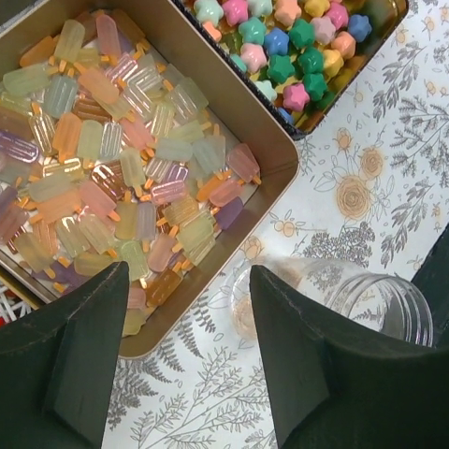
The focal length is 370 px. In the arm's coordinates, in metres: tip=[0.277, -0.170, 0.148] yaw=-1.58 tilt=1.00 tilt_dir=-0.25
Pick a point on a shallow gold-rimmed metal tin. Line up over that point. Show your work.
Shallow gold-rimmed metal tin: at (233, 103)
Going straight down, the gripper lands at: (132, 265)
Error right in the picture ≈ 0.066 m
Error up in the picture ≈ 0.118 m
Picture right, in the arm's axes = (cos(yaw), sin(yaw)) = (cos(-1.58), sin(-1.58)) = (-0.009, -1.000)
Picture up, in the arm's axes = (-sin(yaw), cos(yaw)) = (1.000, -0.009)
Move = error right × picture right + error up × picture up = 0.066 × (-0.009, -1.000) + 0.118 × (1.000, -0.009) = (0.117, -0.067) m
Target = tip + move = (0.277, -0.170) + (0.117, -0.067) = (0.394, -0.237) m
Length of the move = √(0.117² + (-0.067)²) = 0.135 m
Lined up before moving (within 0.02 m)? 0.135 ≥ 0.02, so no
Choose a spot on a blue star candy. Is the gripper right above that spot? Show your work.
Blue star candy: at (277, 39)
Going straight down, the gripper lands at: (132, 265)
Error right in the picture ≈ 0.112 m
Error up in the picture ≈ 0.184 m
Picture right, in the arm's axes = (cos(yaw), sin(yaw)) = (cos(-1.58), sin(-1.58)) = (-0.009, -1.000)
Picture up, in the arm's axes = (-sin(yaw), cos(yaw)) = (1.000, -0.009)
Move = error right × picture right + error up × picture up = 0.112 × (-0.009, -1.000) + 0.184 × (1.000, -0.009) = (0.183, -0.114) m
Target = tip + move = (0.277, -0.170) + (0.183, -0.114) = (0.460, -0.284) m
Length of the move = √(0.183² + (-0.114)²) = 0.216 m
Lined up (within 0.02 m)? 0.216 ≥ 0.02, so no
